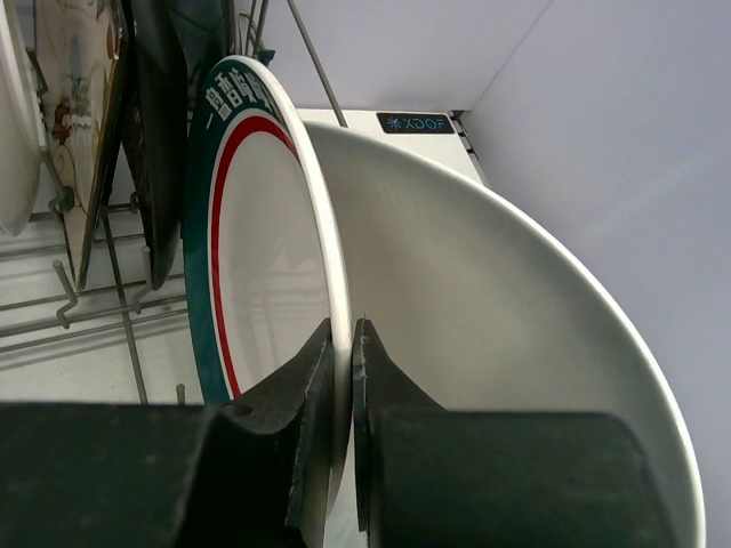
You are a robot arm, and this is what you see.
the spot at pixel 22,168 to the spot at pixel 380,123 dist (cm): 39.4
foreground pick, the spot at pixel 13,291 vs the spot at pixel 22,168: spot at pixel 22,168
depth of the spot at pixel 380,123 (cm): 55.0
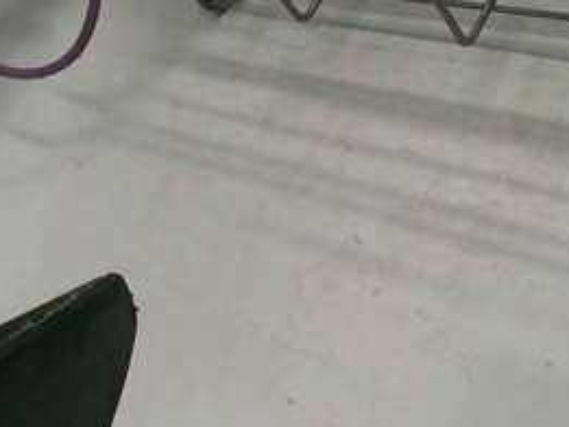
the spot at pixel 199,288 to the spot at pixel 493,347 dist (cm): 17.5
foreground pick, the spot at pixel 493,347 vs the spot at pixel 1,147: spot at pixel 493,347
depth of the spot at pixel 1,299 (cm): 55.9
